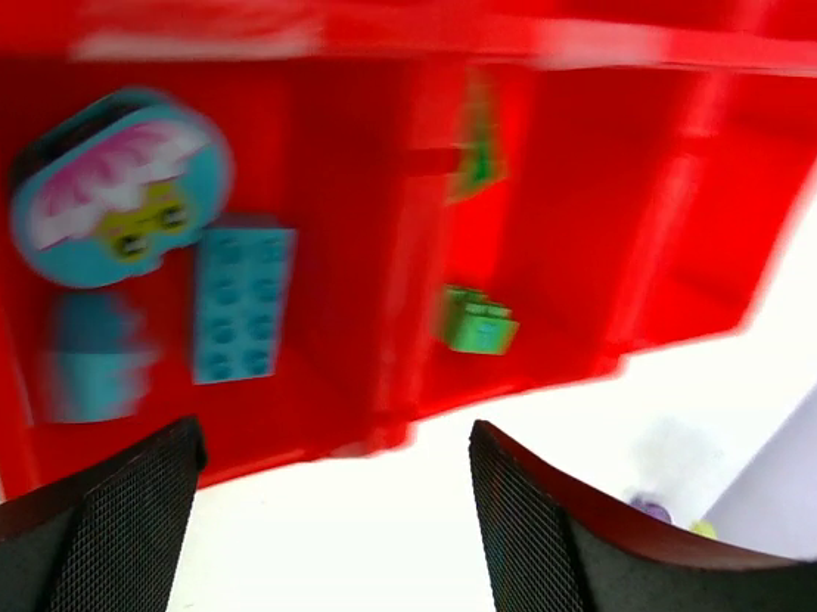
(1) Determine the left-right offset of the flat teal brick @ (241, 303) from the fingertips. A rough figure will do. Say it as you would aloud.
Solution: Four centimetres to the left
(2) Which direction and how far sideways to align the fingertips with the blurred small teal brick @ (93, 369)? A rough figure will do. Say it as you would aloud.
Solution: Eight centimetres to the left
(3) How far forward until the jaws are level with the flat teal brick @ (241, 303)? A rough figure will do. Say it as you would aloud.
Solution: Seven centimetres
(4) From this vantage point, how far off is the blurred small teal brick @ (93, 369)? A rough figure will do. Say it as you would aloud.
Solution: Nineteen centimetres
